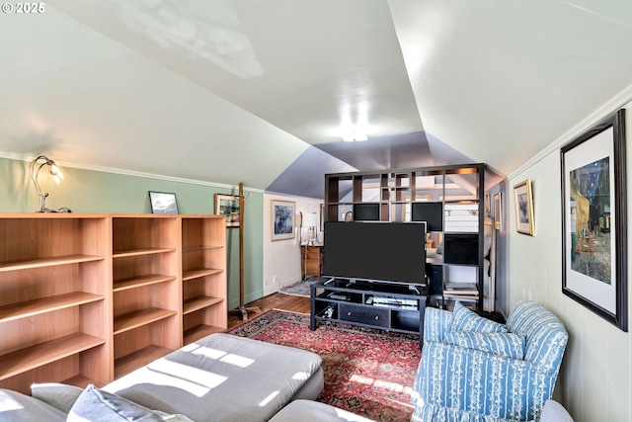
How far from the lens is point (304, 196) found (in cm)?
686

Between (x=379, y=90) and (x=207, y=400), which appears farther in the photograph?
(x=379, y=90)

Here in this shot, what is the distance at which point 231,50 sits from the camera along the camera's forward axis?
181 centimetres

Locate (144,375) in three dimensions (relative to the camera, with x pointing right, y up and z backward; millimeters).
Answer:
(-1095, -1047, -1922)

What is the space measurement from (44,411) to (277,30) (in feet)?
6.41

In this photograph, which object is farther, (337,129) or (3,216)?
(337,129)

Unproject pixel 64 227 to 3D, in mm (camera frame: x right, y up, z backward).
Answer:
(-2195, -147, -2627)

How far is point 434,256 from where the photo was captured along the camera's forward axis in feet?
14.4

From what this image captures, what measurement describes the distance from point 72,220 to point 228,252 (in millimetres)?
2161

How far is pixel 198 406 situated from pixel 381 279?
2.49 meters

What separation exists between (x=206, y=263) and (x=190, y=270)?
23 centimetres

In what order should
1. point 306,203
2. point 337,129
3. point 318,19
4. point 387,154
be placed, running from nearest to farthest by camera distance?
point 318,19, point 337,129, point 387,154, point 306,203

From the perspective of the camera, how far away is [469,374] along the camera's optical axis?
164 cm

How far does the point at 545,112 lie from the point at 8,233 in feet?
12.0

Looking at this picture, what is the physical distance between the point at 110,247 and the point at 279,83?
1.97m

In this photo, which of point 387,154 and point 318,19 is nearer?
point 318,19

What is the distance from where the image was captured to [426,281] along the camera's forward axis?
3.49m

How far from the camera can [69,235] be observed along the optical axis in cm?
266

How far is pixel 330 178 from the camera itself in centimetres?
425

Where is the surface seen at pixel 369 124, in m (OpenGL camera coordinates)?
(0.58, 0.94, -3.25)

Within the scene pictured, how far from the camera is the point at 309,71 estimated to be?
207 centimetres

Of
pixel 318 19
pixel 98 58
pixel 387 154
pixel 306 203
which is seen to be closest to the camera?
pixel 318 19

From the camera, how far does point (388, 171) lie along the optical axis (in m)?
3.86
